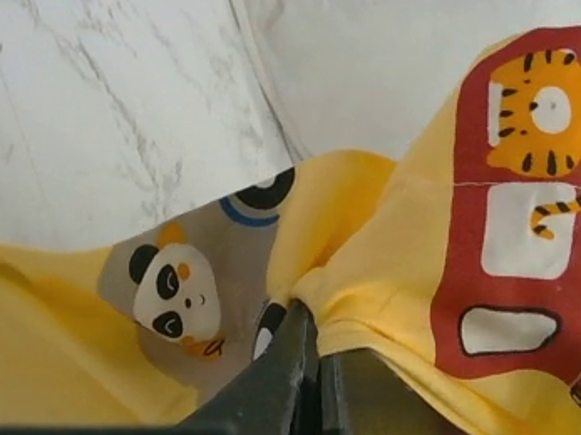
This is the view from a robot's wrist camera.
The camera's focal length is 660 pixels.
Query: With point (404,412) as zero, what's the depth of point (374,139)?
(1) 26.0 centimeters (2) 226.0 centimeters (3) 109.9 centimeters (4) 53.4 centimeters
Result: 4
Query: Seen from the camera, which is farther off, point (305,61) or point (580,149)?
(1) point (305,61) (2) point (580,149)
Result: 1
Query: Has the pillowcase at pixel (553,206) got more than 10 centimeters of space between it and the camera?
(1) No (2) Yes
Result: 2
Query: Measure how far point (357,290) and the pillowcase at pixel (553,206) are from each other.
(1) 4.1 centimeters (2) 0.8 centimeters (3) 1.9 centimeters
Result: 1
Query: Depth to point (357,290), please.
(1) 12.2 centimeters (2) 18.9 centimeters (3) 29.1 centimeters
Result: 1
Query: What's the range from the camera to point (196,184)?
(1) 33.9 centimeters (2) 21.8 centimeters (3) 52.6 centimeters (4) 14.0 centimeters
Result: 3
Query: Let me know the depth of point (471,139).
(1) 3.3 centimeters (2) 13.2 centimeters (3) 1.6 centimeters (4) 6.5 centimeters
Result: 2
